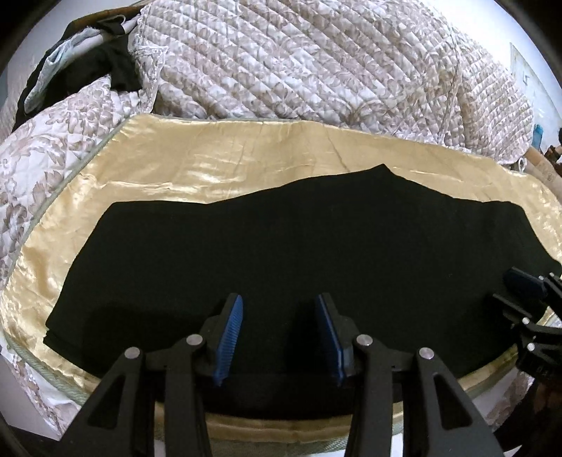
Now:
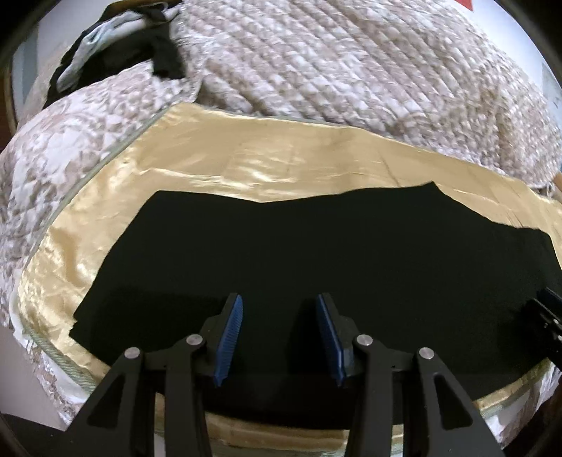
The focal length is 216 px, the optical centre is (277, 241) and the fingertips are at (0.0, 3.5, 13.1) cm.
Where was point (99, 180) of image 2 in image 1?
[63, 198]
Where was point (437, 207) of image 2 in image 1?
[392, 189]
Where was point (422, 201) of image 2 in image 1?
[374, 185]
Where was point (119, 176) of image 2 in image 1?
[81, 192]
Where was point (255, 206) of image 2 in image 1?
[203, 207]
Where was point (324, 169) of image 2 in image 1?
[272, 164]
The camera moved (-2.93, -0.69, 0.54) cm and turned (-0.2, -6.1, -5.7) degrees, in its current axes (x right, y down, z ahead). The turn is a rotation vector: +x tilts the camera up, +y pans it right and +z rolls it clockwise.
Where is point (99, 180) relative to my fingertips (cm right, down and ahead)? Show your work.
Match in image 1: (63, 198)
Lens distortion: too large to triangulate
Depth by eye ~ 19.8 cm
Right of the camera ~ -22.9 cm
Down from the camera ~ -7.8 cm
Offset = (right, down, depth) - fingertips = (-22.9, -7.8, 19.8) - (0.0, 3.5, 13.1) = (-22.9, -11.3, 6.7) cm
Would the fingertips close on that exact spot? no
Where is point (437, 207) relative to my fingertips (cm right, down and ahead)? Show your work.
Match in image 1: (392, 189)
Lens distortion: too large to triangulate
Depth by eye ~ 18.5 cm
Right of the camera ~ 17.3 cm
Down from the camera ~ -3.7 cm
Offset = (right, down, depth) - fingertips = (17.3, -3.7, 18.5) - (0.0, 3.5, 13.1) = (17.3, -7.2, 5.4) cm
Would the fingertips close on that exact spot? no
